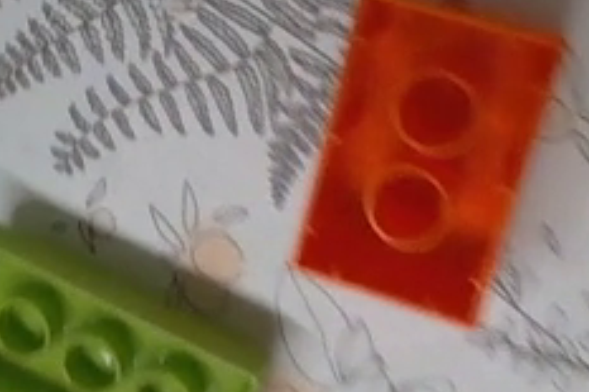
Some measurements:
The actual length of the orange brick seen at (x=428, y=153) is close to 48mm.
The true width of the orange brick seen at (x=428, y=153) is 30mm.
